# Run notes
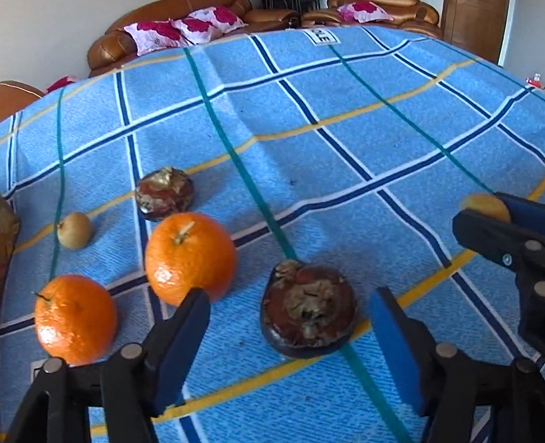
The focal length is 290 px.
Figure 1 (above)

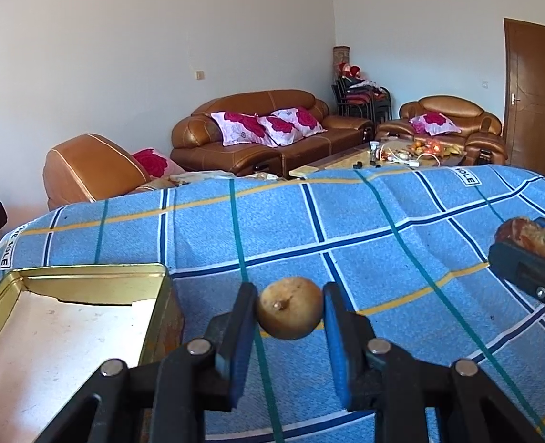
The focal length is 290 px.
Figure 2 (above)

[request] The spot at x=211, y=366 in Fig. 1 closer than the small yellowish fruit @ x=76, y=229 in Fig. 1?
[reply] yes
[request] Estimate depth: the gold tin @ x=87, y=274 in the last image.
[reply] 8.6 inches
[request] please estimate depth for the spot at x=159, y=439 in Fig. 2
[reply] 1.8 inches
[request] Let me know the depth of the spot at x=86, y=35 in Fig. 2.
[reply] 63.3 inches
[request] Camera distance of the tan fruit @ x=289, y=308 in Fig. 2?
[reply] 4.1 inches
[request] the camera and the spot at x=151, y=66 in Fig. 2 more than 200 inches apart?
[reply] no
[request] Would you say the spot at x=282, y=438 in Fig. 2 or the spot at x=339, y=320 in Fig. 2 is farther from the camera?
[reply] the spot at x=282, y=438 in Fig. 2
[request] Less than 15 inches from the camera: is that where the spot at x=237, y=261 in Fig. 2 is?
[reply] yes
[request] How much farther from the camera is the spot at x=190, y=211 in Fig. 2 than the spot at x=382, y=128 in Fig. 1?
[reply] 2.8 inches
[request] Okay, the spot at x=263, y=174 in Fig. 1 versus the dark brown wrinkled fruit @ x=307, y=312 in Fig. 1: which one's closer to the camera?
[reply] the dark brown wrinkled fruit @ x=307, y=312 in Fig. 1
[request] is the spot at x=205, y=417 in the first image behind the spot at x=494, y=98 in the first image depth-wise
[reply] no
